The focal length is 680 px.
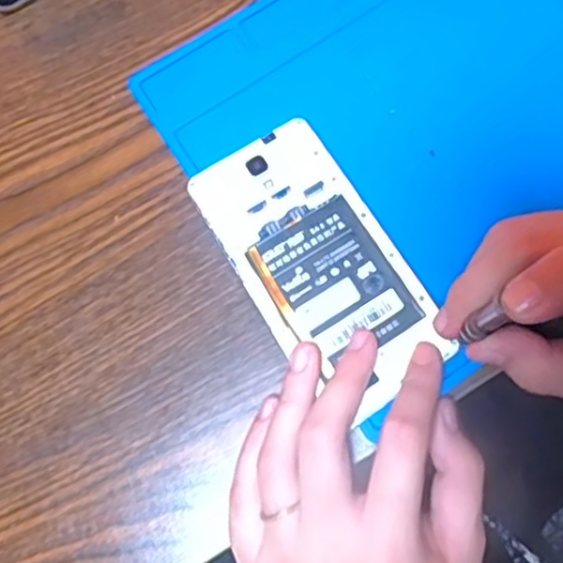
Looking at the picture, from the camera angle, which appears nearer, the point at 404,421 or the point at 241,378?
the point at 404,421

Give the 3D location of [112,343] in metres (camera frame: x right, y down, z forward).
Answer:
(-0.079, 0.028, 0.342)

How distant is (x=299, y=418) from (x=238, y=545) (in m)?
0.060

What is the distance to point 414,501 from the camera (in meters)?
0.270

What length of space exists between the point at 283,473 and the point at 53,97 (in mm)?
235

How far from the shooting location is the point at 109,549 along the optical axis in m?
0.321

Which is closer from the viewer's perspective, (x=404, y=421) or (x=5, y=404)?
(x=404, y=421)

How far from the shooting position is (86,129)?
14.58 inches

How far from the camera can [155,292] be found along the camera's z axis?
1.128 feet

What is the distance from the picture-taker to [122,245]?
35.1cm

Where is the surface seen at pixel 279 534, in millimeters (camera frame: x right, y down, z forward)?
(1, 100, 292)

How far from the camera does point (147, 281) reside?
34.6cm

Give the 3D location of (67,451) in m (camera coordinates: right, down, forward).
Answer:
(-0.095, 0.074, 0.332)

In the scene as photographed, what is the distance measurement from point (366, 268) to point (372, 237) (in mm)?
15

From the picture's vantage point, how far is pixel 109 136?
367 millimetres

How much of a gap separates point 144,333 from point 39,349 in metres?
0.050

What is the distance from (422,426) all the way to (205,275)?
129 mm

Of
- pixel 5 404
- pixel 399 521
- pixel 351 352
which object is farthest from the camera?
pixel 5 404

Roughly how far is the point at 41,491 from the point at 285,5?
0.888ft

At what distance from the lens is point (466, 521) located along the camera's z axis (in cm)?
29.8

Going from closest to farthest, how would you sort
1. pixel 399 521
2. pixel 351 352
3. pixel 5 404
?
pixel 399 521
pixel 351 352
pixel 5 404

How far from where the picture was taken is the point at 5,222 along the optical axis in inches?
14.30
